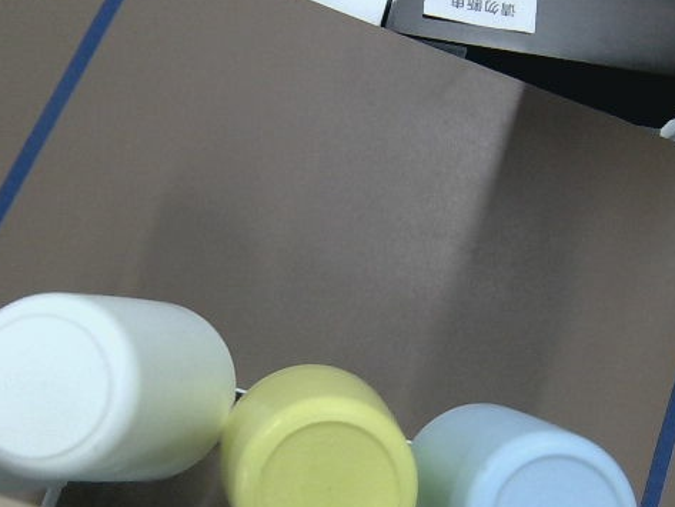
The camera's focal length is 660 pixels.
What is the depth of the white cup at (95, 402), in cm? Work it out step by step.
Actual size ≈ 5.8 cm
Endpoints: (92, 479), (100, 296)
Size in pixels = √((100 − 92)² + (479 − 296)²) = 183 px
Distance from the camera = focal length × actual size / size in pixels = 660 × 5.8 / 183 = 20.9 cm
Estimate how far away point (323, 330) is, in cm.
37.2
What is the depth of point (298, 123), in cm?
39.5
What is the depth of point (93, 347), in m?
0.201
